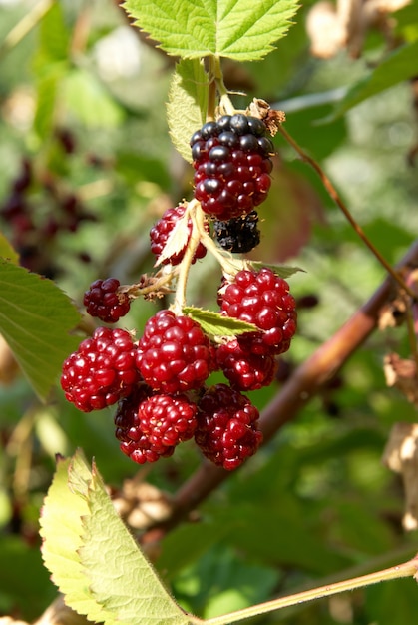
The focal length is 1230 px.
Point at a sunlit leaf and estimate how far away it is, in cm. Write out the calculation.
Location: (99, 553)
Edge pixels: (55, 475), (141, 623)
Span in the image = √((141 − 55)² + (623 − 475)²) = 171 px
Physical span ≈ 3.7 cm
Distance = focal length × physical span ÷ span in the image = 1230 × 3.7 ÷ 171 = 26.6 cm
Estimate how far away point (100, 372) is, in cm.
25.7
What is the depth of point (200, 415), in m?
0.27
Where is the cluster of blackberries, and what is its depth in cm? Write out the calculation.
Location: (181, 341)
Edge pixels: (151, 461), (255, 120)
Span in the image = √((255 − 151)² + (461 − 120)²) = 357 px
Physical span ≈ 7.5 cm
Distance = focal length × physical span ÷ span in the image = 1230 × 7.5 ÷ 357 = 25.8 cm
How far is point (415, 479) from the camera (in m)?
0.34
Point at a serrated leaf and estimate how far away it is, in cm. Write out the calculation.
Location: (68, 538)
Edge pixels: (60, 460), (76, 610)
Span in the image = √((76 − 60)² + (610 − 460)²) = 151 px
Physical span ≈ 3.5 cm
Distance = focal length × physical span ÷ span in the image = 1230 × 3.5 ÷ 151 = 28.5 cm
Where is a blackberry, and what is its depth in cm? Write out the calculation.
Location: (231, 165)
Edge pixels: (225, 220), (237, 113)
Span in the image = √((237 − 225)² + (220 − 113)²) = 108 px
Physical span ≈ 2.2 cm
Distance = focal length × physical span ÷ span in the image = 1230 × 2.2 ÷ 108 = 25.1 cm
